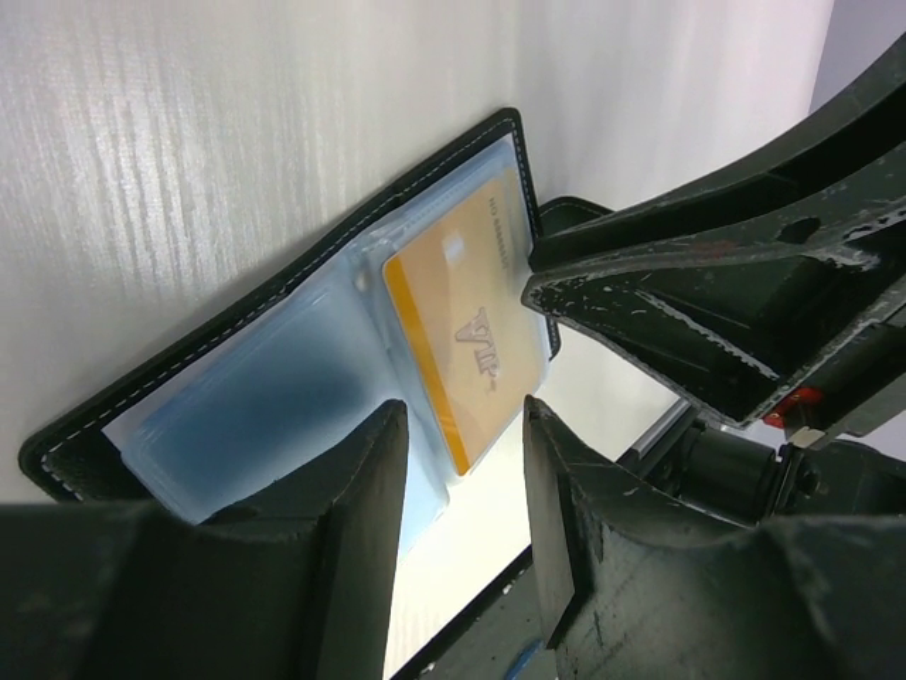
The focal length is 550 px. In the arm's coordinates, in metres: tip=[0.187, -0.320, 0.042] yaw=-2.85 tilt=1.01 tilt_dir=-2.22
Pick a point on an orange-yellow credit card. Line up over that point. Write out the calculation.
Orange-yellow credit card: at (455, 279)
Spot straight below the gripper: (407, 391)
Gap right in the image ≈ 0.019 m
Gap up in the image ≈ 0.030 m
Image right, in the arm's axes = (cos(yaw), sin(yaw)) = (cos(-2.85), sin(-2.85)) = (-0.958, -0.287)
Image up, in the arm's axes = (-sin(yaw), cos(yaw)) = (0.287, -0.958)
Move = gap right × image right + gap up × image up = 0.019 × (-0.958, -0.287) + 0.030 × (0.287, -0.958) = (-0.010, -0.034) m
Target = tip + move = (0.187, -0.320) + (-0.010, -0.034) = (0.177, -0.354) m
Length of the move = √((-0.010)² + (-0.034)²) = 0.035 m
Already lined up (within 0.02 m)? 0.035 ≥ 0.02, so no
